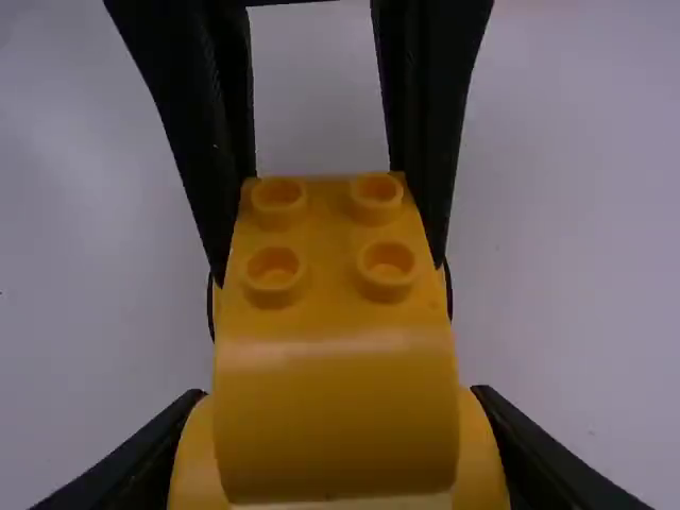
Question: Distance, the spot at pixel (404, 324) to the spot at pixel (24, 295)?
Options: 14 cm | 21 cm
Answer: 14 cm

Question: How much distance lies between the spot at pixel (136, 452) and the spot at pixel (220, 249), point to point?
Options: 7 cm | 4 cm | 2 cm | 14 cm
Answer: 4 cm

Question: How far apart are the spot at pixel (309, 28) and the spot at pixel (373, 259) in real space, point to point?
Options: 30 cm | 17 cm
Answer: 30 cm

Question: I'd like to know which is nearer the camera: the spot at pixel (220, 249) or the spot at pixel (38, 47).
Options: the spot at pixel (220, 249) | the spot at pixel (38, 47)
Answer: the spot at pixel (220, 249)

